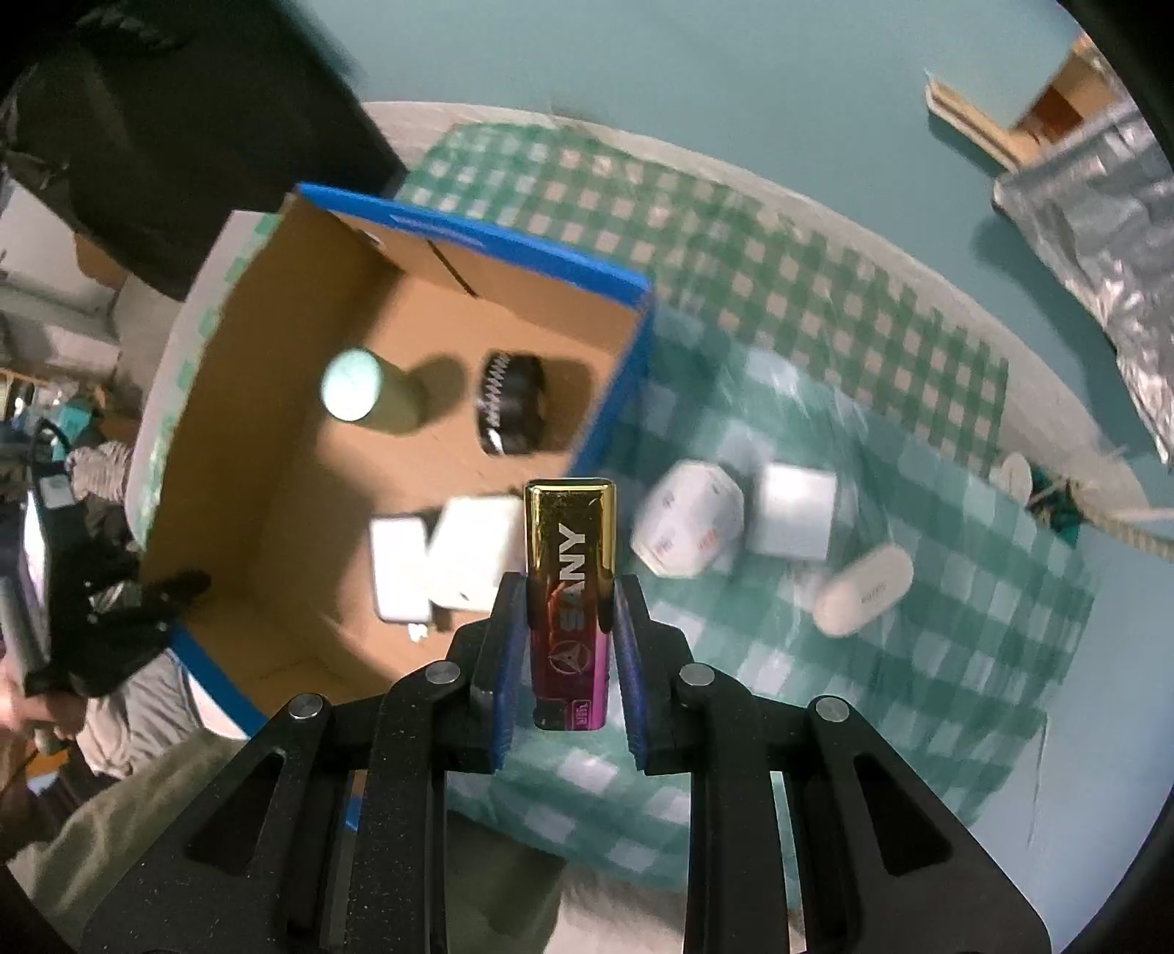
**Planning a pinch grasp: is the white octagonal case at pixel 686,525 narrower than the 5 in finger gap? True or false?**
True

**Could you tell me how far apart the white square charger at pixel 795,514 and the white octagonal case at pixel 686,525 really are in inches? Answer in a sentence.**
My estimate is 2.6 in.

**Which is farther away in this picture, the open cardboard box or the white octagonal case at pixel 686,525? Answer in a sentence.**
The open cardboard box is the more distant one.

**In three-dimensional space, how far apart are the white oval case at pixel 863,591 and the open cardboard box at pixel 293,439 in inches? Answer in a sentence.**
It's about 16.6 in.

**How far away does the white oval case at pixel 863,591 sit from the point where this was shot in inches? Tell me briefly.**
About 9.0 in from the camera.

**Camera distance of the white square charger in inches? Tell me briefly.**
Depth: 9.4 in.

